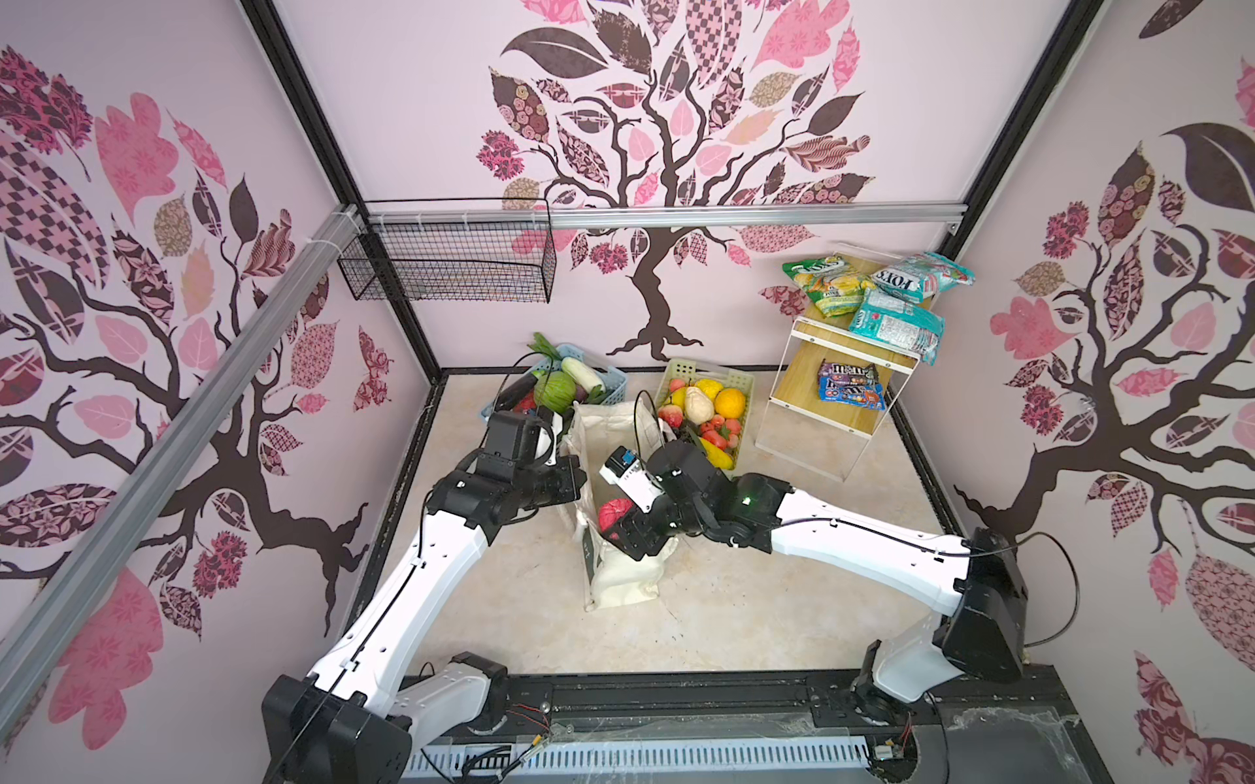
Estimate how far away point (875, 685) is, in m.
0.640
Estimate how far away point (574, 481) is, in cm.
67.1
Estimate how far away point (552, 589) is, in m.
0.883
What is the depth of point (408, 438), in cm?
115.7
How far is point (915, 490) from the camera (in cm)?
102.4
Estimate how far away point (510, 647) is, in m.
0.823
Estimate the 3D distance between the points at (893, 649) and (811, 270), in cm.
64.9
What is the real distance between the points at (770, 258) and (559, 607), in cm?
84.1
